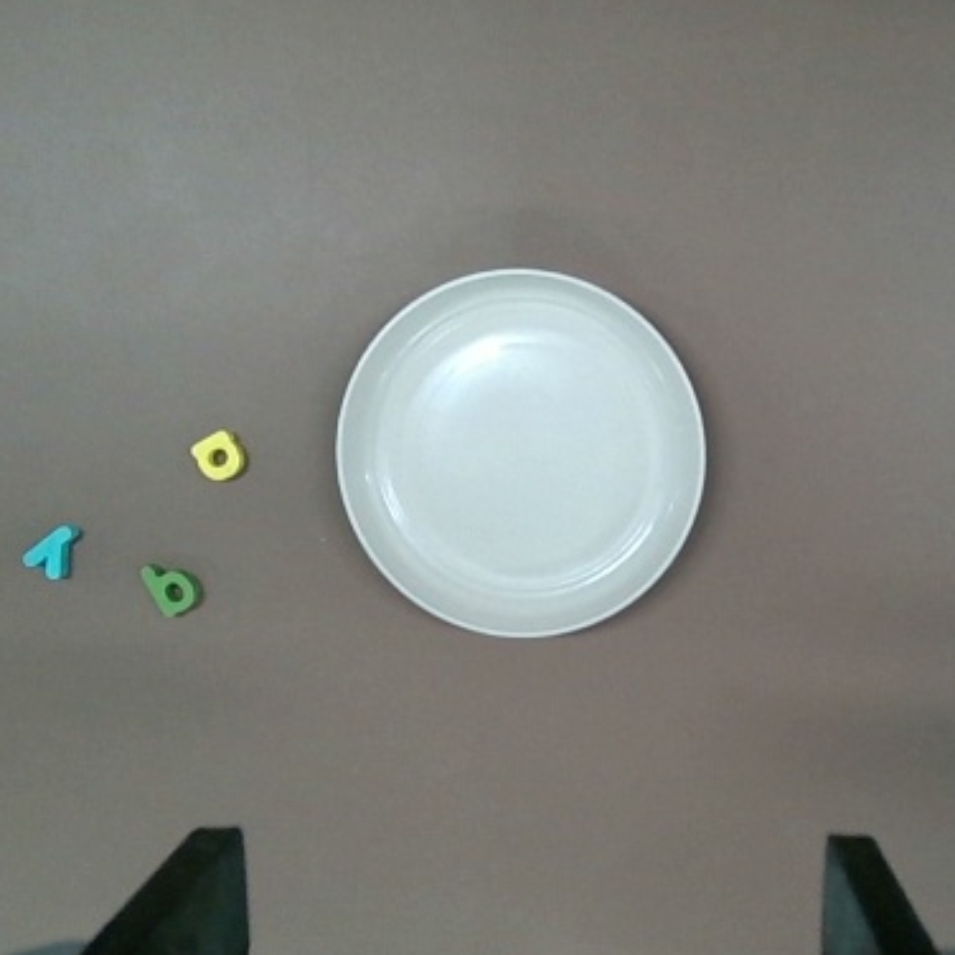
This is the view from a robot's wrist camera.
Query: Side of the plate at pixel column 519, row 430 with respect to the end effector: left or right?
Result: The plate at pixel column 519, row 430? left.
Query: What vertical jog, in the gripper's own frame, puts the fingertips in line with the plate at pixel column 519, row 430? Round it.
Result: Move 5 cm up.
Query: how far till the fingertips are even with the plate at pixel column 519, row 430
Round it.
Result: 39 cm forward.
